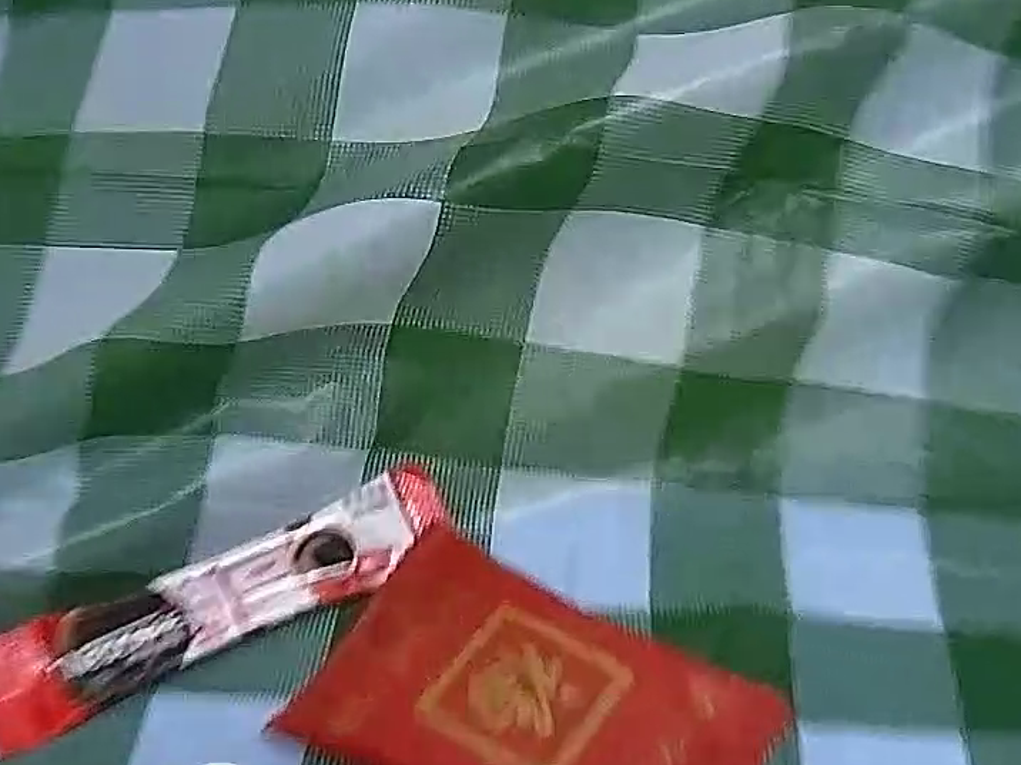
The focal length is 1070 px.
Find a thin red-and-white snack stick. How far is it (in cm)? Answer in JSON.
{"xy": [211, 626], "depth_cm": 18.8}
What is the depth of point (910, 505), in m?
0.224
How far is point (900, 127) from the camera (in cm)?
21.1
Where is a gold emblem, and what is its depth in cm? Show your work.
Pixel: (539, 718)
Opposite edges: (458, 654), (591, 735)
Apparent size = sqrt((591 - 458)**2 + (735 - 654)**2) = 156 px
True size ~ 2.8 cm
Depth = focal length * true size / apparent size = 1070 * 2.8 / 156 = 19.2 cm
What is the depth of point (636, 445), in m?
0.218
